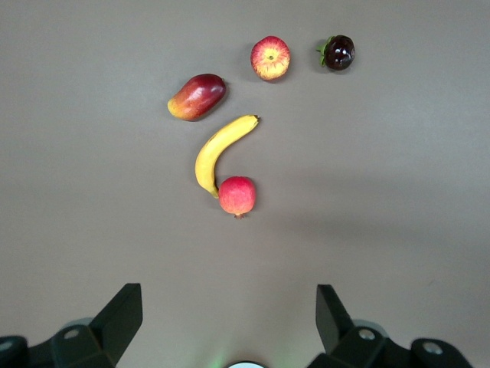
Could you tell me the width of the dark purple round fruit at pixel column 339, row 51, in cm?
Close to 5.4 cm.
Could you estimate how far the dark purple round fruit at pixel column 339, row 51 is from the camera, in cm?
About 53.8 cm from the camera.
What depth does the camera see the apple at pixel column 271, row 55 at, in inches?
Roughly 21.1 in from the viewpoint.
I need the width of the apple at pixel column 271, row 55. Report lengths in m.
Around 0.071 m, I'd say.
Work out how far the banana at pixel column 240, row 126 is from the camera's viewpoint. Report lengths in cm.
The camera is 59.0 cm from the banana at pixel column 240, row 126.
